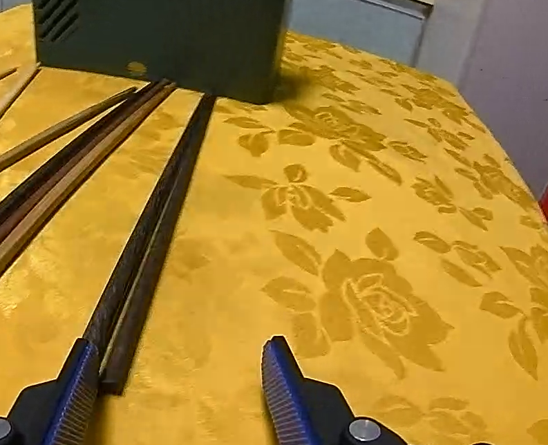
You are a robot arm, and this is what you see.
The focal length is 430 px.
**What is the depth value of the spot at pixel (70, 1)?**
Roughly 27.9 centimetres.

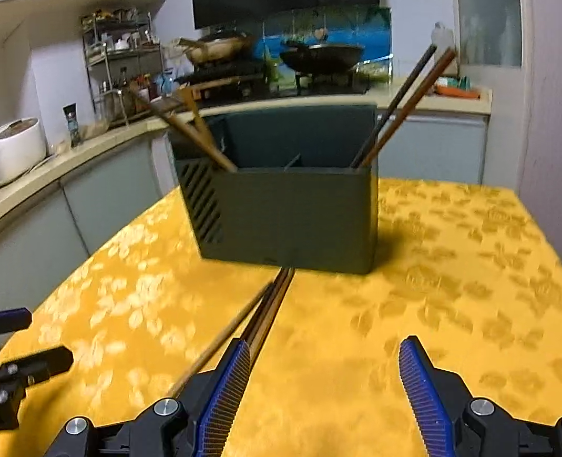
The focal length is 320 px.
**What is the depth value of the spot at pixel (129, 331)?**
Roughly 29.9 centimetres.

